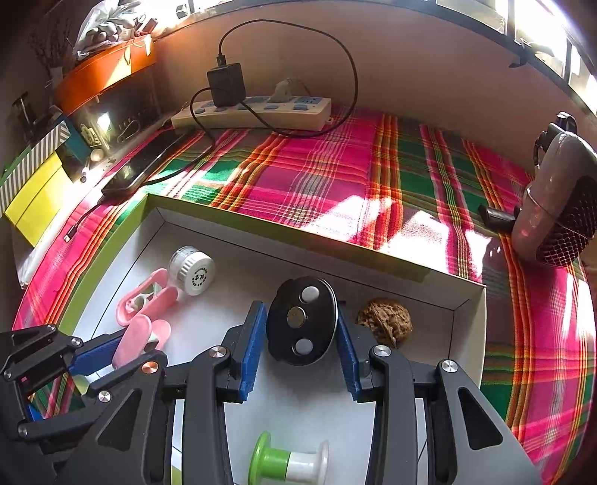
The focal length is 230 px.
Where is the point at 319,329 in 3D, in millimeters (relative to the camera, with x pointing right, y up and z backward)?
(10, -36, -101)

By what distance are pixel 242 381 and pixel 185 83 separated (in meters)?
0.532

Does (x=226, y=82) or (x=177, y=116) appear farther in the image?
(x=177, y=116)

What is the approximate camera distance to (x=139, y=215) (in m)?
0.148

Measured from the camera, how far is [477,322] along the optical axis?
88 mm

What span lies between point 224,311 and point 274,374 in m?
0.049

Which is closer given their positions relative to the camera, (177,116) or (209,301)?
(209,301)

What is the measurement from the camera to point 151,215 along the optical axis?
6.33 inches

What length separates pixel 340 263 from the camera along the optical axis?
125mm

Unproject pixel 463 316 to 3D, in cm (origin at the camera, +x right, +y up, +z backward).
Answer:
(9.7, -3.9, -10.4)

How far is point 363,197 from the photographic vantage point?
184 mm

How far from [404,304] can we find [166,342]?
0.149 metres

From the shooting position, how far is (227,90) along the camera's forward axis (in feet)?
0.865

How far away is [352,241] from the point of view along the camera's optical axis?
0.158 m

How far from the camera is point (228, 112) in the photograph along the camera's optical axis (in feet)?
0.888

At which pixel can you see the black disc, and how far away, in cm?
(302, 327), 10.5 cm

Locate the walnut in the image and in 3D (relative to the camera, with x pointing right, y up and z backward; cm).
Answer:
[386, 325], at (4.2, -3.5, -9.9)

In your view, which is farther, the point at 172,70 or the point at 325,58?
the point at 172,70

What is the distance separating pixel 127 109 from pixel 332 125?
407 millimetres
